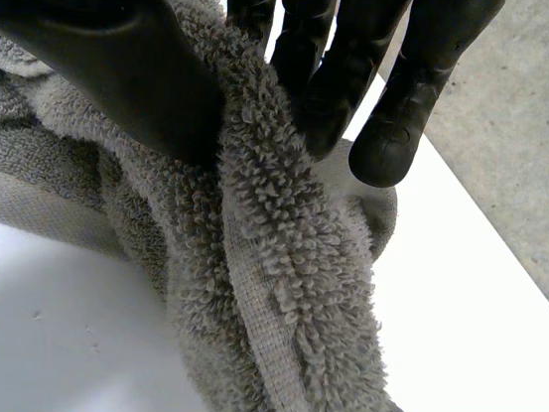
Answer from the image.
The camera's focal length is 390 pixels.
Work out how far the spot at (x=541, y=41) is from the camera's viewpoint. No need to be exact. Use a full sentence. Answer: The depth of the spot at (x=541, y=41) is 21 inches.
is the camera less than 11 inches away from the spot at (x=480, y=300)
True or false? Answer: False.
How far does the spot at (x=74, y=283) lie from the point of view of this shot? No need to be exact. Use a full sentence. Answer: The spot at (x=74, y=283) lies at roughly 6 inches from the camera.
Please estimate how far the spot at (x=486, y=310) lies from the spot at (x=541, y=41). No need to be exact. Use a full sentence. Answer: A string stretched from the spot at (x=486, y=310) to the spot at (x=541, y=41) would measure 15 inches.
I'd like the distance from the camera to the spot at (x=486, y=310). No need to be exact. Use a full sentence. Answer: Seen from the camera, the spot at (x=486, y=310) lies at a depth of 16 inches.
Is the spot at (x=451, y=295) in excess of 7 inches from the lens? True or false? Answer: True.
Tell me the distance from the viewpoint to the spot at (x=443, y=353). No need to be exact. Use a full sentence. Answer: The photo places the spot at (x=443, y=353) at a depth of 13 inches.
